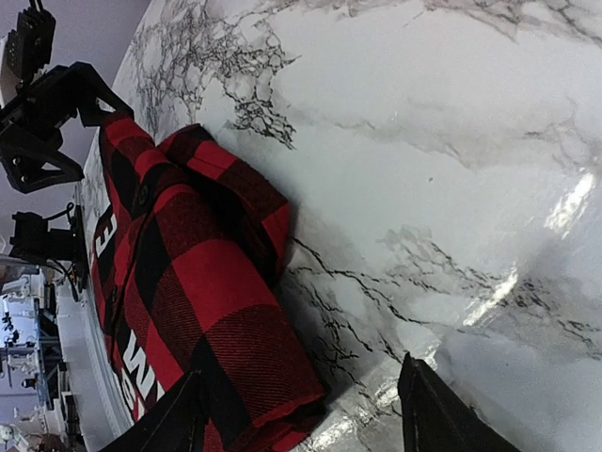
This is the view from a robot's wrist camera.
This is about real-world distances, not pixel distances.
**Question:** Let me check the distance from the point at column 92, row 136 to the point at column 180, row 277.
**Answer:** 66.6 cm.

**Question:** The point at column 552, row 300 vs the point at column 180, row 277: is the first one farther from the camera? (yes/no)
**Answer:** No.

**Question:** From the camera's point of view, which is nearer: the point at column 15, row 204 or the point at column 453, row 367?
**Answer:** The point at column 453, row 367.

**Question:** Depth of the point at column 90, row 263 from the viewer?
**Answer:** 48.2 cm.

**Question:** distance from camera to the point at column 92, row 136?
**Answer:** 61.8 cm.

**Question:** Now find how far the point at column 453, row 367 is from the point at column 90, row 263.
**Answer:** 55.8 cm.

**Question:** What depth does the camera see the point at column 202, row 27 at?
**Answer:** 27.5 cm.

